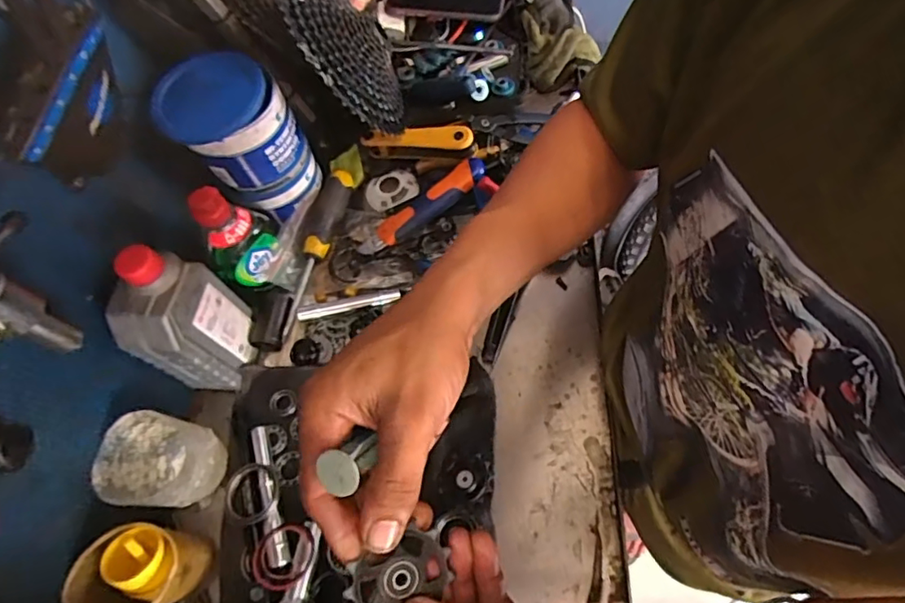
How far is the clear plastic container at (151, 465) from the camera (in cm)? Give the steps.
Opposite edges: (92, 462), (228, 462)
Actual size: about 11.8 cm
Size in pixels = 228 - 92 = 136 px
Focal length: about 550 px
Depth = focal length * actual size / size in pixels = 550 * 11.8 / 136 = 47.7 cm
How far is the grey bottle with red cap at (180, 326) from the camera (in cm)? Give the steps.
Opposite edges: (116, 282), (255, 356)
Actual size: about 14.2 cm
Size in pixels = sqrt((255 - 116)^2 + (356 - 282)^2) = 157 px
Depth = focal length * actual size / size in pixels = 550 * 14.2 / 157 = 49.7 cm
